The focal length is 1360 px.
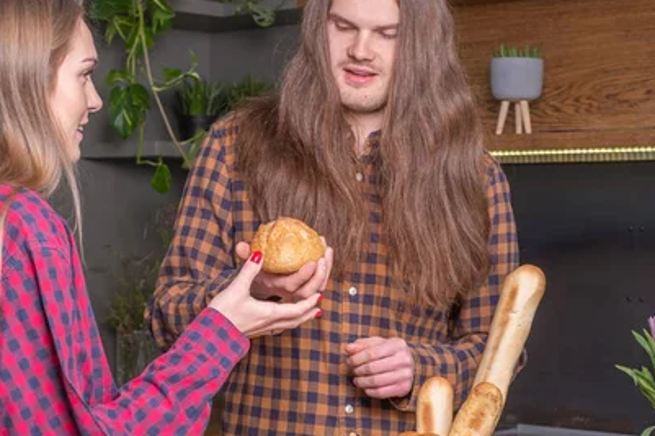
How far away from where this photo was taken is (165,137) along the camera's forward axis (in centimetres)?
381

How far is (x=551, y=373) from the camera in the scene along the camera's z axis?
10.5 ft

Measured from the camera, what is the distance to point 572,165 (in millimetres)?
3179

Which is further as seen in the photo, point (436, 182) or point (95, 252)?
point (95, 252)

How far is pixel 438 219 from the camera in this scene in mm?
2013

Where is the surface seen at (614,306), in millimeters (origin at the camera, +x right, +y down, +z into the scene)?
(660, 203, 3112)

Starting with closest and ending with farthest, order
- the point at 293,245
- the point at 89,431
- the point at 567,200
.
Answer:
the point at 89,431, the point at 293,245, the point at 567,200

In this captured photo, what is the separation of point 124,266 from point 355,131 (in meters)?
1.81

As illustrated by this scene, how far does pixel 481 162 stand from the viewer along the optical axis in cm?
210

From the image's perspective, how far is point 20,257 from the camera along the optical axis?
4.40 feet

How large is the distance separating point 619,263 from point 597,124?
332 millimetres

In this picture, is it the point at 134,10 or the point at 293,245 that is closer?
the point at 293,245

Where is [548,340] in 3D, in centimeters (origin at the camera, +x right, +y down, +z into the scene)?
(52, 29, 320)

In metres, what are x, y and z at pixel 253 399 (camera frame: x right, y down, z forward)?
(-0.11, 0.26, 1.97)

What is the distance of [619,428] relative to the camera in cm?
307

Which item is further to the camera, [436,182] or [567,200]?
[567,200]

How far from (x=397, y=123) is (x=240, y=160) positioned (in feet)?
0.79

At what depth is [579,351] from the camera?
3.16 m

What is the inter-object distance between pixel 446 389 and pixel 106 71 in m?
2.25

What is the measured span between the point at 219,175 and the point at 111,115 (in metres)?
1.59

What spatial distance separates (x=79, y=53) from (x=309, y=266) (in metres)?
0.39

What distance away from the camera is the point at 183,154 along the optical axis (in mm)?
3518

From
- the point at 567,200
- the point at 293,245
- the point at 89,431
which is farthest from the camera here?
the point at 567,200
